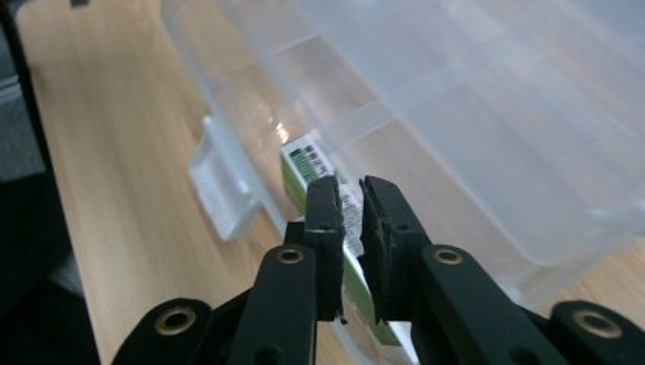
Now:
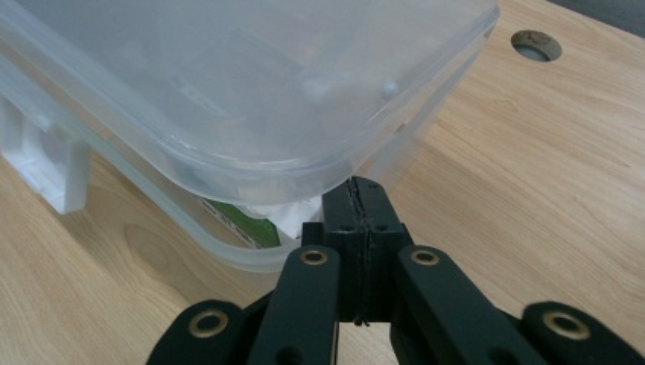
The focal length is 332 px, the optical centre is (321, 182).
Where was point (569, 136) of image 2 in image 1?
out of view
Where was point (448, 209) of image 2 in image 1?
hidden
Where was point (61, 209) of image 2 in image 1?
[225, 237]
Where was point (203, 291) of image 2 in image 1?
hidden
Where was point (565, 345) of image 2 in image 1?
on the gripper
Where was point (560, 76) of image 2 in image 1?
out of view
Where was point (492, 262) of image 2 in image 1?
out of view
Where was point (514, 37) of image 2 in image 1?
out of view
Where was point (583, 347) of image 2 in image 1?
on the gripper
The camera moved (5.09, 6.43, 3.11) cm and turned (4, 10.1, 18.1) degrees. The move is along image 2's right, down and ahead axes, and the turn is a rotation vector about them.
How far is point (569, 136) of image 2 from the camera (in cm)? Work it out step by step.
Match in image 1: out of view, so can't triangulate
Depth by eye ≈ 27.7 cm
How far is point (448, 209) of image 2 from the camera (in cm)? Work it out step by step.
Match in image 1: hidden, so can't triangulate
Depth by eye ≈ 24.0 cm
